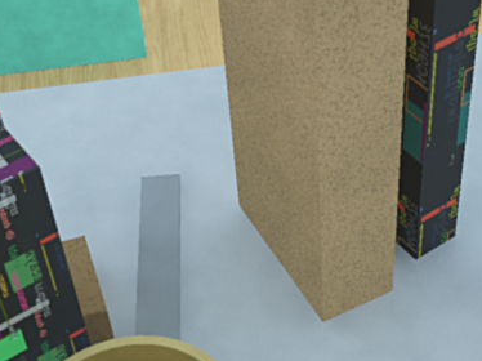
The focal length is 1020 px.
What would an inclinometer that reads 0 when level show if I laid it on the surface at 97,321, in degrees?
90°
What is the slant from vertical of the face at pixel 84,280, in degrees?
90°
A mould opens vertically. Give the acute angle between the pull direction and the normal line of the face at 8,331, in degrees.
90°
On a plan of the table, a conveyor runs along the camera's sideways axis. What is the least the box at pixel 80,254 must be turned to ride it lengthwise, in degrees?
72°
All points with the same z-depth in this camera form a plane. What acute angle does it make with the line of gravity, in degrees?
44°
